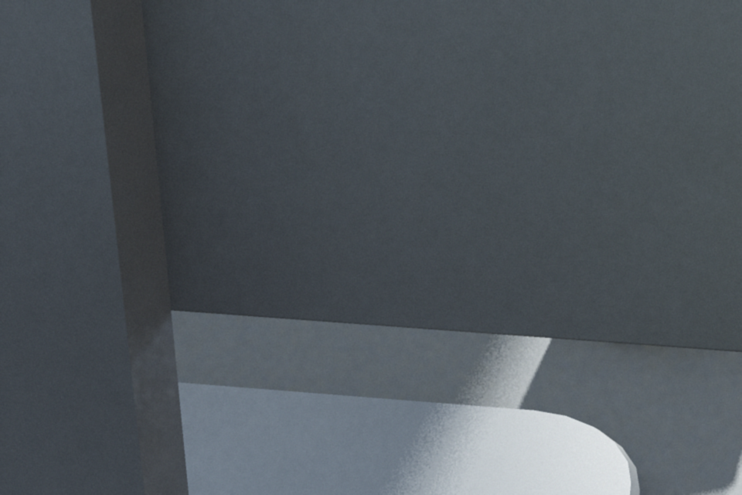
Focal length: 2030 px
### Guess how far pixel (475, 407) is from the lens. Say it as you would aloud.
nineteen inches

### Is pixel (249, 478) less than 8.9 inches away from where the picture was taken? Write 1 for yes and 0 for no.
0

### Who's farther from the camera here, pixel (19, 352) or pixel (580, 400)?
pixel (580, 400)

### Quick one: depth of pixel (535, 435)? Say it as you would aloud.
eighteen inches

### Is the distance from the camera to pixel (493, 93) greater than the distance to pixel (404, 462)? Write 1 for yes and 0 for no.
0

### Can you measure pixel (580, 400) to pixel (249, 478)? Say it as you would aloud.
three inches

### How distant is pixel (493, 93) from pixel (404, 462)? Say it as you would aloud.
six inches

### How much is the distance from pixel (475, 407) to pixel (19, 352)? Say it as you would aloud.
six inches

